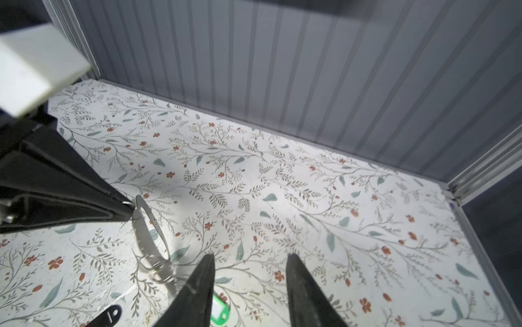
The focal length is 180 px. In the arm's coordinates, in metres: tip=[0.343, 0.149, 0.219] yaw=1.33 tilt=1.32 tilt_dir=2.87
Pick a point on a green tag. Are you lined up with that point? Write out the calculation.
Green tag: at (220, 312)
Where the gripper would land, going straight down: below the image
Offset right in the image ≈ -0.016 m
Offset up in the image ≈ 0.020 m
Image right, in the arm's axes = (cos(yaw), sin(yaw)) = (cos(1.33), sin(1.33)) = (0.238, 0.971)
Image up, in the arm's axes = (-sin(yaw), cos(yaw)) = (-0.971, 0.238)
Move = offset right * image right + offset up * image up = -0.016 * (0.238, 0.971) + 0.020 * (-0.971, 0.238) = (-0.023, -0.011) m
Goal = tip + move = (0.343, 0.149) + (-0.023, -0.011) = (0.320, 0.138) m
Length of the move = sqrt((-0.023)^2 + (-0.011)^2) = 0.025 m
Lined up (within 0.02 m)? 0.025 >= 0.02, so no
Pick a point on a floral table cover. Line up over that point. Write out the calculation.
Floral table cover: at (251, 196)
Where the gripper would land, going straight down: below the image
Offset right in the image ≈ 0.025 m
Offset up in the image ≈ 0.197 m
Image right, in the arm's axes = (cos(yaw), sin(yaw)) = (cos(1.33), sin(1.33)) = (0.238, 0.971)
Image up, in the arm's axes = (-sin(yaw), cos(yaw)) = (-0.971, 0.238)
Move = offset right * image right + offset up * image up = 0.025 * (0.238, 0.971) + 0.197 * (-0.971, 0.238) = (-0.185, 0.071) m
Goal = tip + move = (0.343, 0.149) + (-0.185, 0.071) = (0.158, 0.220) m
Length of the move = sqrt((-0.185)^2 + 0.071^2) = 0.198 m
Lined up already (within 0.02 m)? 0.198 >= 0.02, so no
